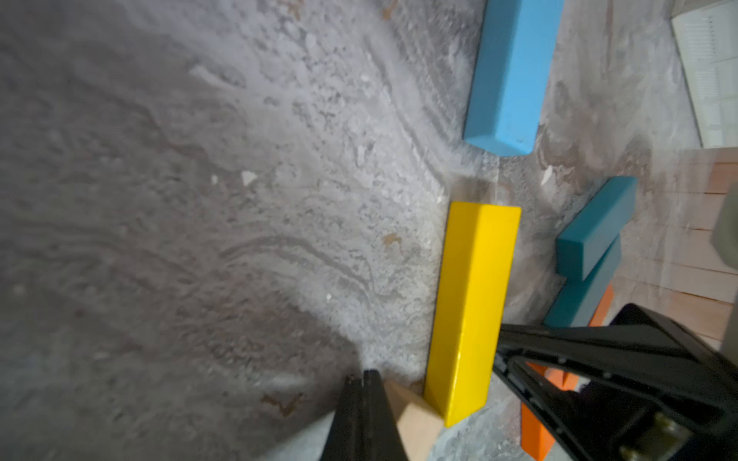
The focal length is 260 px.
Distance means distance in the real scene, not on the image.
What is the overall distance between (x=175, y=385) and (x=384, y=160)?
0.269 feet

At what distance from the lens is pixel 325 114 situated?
0.072 meters

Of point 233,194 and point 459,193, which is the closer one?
point 233,194

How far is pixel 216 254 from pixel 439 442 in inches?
5.67

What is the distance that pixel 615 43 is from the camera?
0.161 m

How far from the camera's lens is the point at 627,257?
0.270 m

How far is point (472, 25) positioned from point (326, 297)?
0.348 feet

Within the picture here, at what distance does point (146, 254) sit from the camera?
0.186 ft

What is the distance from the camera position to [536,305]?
6.75 inches

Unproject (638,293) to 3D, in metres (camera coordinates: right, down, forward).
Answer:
(0.353, 0.069, 0.330)

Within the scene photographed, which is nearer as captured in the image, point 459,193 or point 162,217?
point 162,217

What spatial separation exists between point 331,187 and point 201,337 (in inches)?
1.98

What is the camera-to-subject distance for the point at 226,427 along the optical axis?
73 millimetres

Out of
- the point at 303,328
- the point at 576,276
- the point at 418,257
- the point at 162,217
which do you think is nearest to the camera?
the point at 162,217

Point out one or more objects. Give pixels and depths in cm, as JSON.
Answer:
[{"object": "tan block", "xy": [416, 419], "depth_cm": 9.4}, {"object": "yellow block", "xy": [471, 304], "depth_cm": 10.1}]

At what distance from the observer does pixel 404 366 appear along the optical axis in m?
0.109

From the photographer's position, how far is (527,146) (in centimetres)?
10.2

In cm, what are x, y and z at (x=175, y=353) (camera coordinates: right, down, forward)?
(-4.6, 2.7, 6.3)
